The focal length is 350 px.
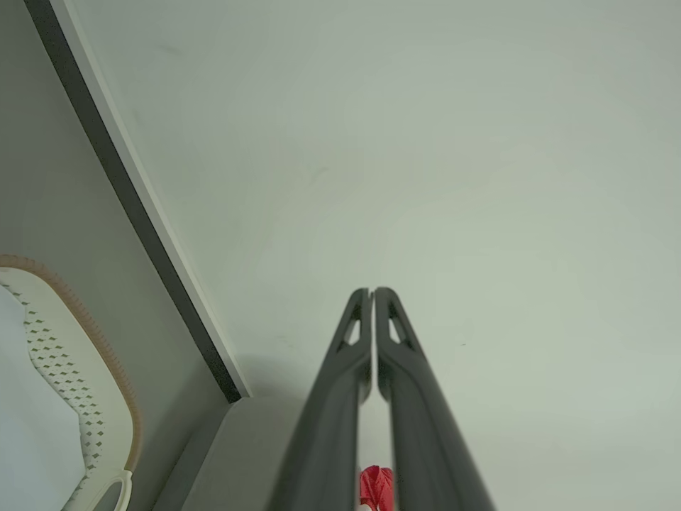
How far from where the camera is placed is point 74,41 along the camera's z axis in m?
0.521

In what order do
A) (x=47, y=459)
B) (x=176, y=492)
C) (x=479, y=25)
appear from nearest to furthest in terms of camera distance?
1. (x=47, y=459)
2. (x=479, y=25)
3. (x=176, y=492)

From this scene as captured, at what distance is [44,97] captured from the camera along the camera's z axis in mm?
529

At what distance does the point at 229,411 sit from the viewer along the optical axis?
706 millimetres

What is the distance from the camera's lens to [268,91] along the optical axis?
0.532 meters

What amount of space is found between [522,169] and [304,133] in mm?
351

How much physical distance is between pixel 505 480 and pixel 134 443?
39.74 inches

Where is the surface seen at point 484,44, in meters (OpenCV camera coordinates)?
(0.198, -0.290, 0.466)

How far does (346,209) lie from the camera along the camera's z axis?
1.994ft

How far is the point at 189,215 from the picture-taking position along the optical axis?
0.653 m

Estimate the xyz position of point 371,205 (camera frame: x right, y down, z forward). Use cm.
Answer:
(5.4, -8.6, 59.8)

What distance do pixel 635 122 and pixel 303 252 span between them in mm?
574

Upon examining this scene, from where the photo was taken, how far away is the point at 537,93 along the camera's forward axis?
48.4 centimetres

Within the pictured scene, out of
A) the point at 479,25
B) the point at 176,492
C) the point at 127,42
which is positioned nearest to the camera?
the point at 479,25

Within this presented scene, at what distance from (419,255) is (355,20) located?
14.83 inches

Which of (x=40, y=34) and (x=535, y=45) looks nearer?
(x=535, y=45)

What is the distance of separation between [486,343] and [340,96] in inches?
22.13

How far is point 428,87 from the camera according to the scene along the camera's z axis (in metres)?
0.501

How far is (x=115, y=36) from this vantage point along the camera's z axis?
521 millimetres

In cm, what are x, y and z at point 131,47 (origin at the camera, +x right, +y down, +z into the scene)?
(-30.6, -30.5, 52.6)

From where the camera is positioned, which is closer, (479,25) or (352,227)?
(479,25)

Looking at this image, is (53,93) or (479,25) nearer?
(479,25)

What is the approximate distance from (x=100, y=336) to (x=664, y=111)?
2.663ft
